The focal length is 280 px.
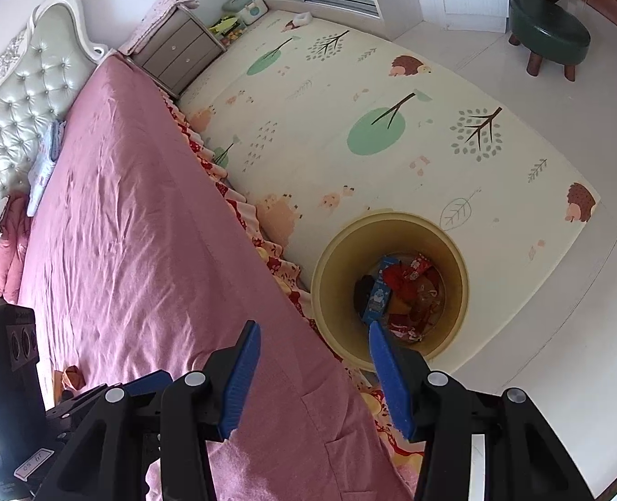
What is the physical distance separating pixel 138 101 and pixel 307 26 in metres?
0.938

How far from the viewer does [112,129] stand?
560 millimetres

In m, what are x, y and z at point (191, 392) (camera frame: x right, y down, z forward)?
(-0.035, 0.043, 0.071)

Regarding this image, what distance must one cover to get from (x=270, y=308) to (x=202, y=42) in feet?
5.239

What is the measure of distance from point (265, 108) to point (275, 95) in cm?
7.3

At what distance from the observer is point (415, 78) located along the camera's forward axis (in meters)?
0.798

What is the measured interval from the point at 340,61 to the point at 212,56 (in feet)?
2.886

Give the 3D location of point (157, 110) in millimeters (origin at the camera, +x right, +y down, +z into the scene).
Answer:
(-526, -489, 780)

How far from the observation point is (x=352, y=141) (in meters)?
0.845

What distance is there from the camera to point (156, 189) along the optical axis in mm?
451

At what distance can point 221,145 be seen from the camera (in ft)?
3.538

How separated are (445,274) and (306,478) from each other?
19.89 inches

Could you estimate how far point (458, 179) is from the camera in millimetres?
689

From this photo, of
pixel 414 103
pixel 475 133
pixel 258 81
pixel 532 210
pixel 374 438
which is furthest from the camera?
pixel 258 81

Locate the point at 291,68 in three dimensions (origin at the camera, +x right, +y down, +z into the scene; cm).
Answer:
(-7.9, -79.9, 104.2)

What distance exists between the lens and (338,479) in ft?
0.794

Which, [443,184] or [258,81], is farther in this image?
[258,81]

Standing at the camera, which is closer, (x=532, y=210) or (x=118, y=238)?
(x=118, y=238)

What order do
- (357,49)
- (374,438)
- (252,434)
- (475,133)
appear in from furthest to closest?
1. (357,49)
2. (475,133)
3. (374,438)
4. (252,434)

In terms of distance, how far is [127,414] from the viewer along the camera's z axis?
0.060 m

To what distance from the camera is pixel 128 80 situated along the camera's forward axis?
0.821 meters

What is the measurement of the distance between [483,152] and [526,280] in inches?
15.11

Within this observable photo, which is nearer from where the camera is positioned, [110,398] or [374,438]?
[110,398]
